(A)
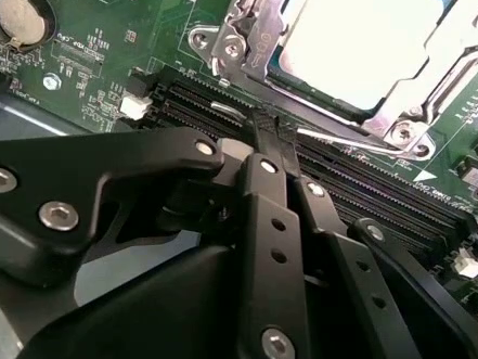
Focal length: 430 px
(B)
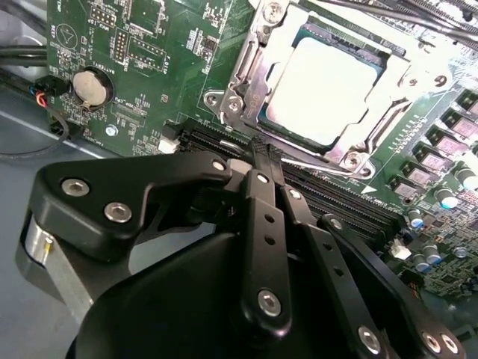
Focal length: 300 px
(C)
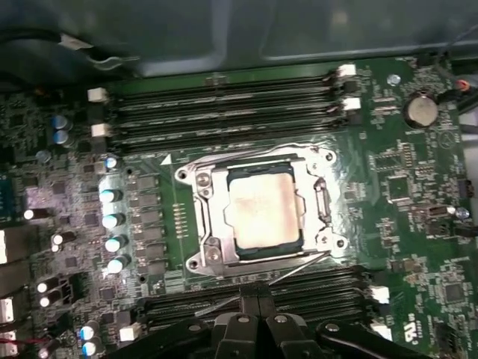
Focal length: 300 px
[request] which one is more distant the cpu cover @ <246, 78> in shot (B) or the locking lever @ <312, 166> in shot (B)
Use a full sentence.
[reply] Of the cpu cover @ <246, 78> in shot (B) and the locking lever @ <312, 166> in shot (B), the more distant from the viewpoint is the locking lever.
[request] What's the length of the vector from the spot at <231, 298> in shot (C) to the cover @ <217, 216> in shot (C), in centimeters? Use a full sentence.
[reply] As the crow flies, the spot at <231, 298> in shot (C) to the cover @ <217, 216> in shot (C) is 5.1 centimeters.
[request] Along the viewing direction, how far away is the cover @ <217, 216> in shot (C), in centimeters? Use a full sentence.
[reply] In camera coordinates, the cover @ <217, 216> in shot (C) has a depth of 17.9 centimeters.
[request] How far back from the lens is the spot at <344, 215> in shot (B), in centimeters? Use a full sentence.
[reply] By my estimate, the spot at <344, 215> in shot (B) is 18.1 centimeters from the camera.
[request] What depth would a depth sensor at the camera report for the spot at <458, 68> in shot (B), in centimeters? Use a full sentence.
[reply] The z-distance from the camera to the spot at <458, 68> in shot (B) is 12.9 centimeters.
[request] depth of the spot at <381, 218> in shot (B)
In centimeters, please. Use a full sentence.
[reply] By my estimate, the spot at <381, 218> in shot (B) is 17.6 centimeters from the camera.
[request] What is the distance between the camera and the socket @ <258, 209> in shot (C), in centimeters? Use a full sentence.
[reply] In camera coordinates, the socket @ <258, 209> in shot (C) has a depth of 17.9 centimeters.
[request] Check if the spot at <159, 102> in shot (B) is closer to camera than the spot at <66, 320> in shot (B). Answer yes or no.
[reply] No.
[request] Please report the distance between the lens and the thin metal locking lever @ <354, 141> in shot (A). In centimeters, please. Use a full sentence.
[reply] Along the camera's viewing axis, the thin metal locking lever @ <354, 141> in shot (A) is 16.8 centimeters out.
